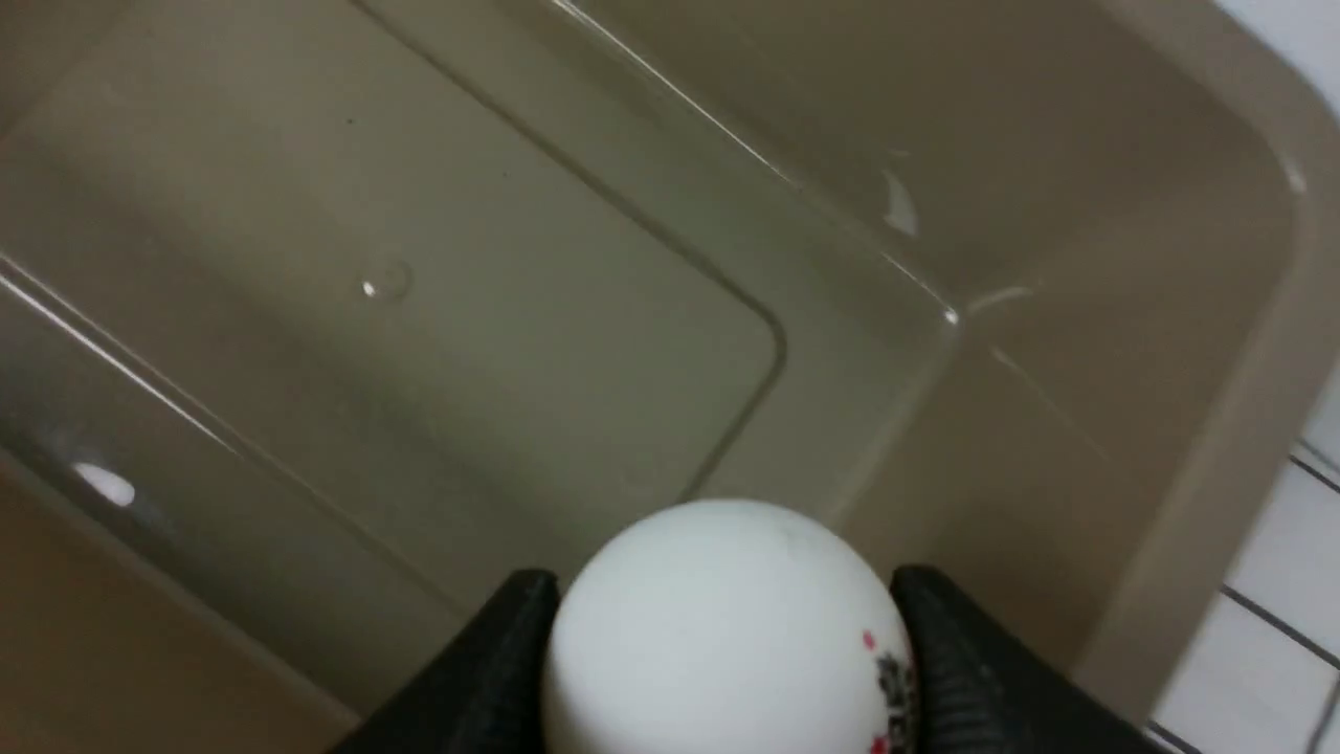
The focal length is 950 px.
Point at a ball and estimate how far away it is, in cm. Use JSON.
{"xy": [728, 640], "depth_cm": 8.6}
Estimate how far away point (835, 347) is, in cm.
23.2
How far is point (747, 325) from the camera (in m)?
0.229
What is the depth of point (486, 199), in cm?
22.4
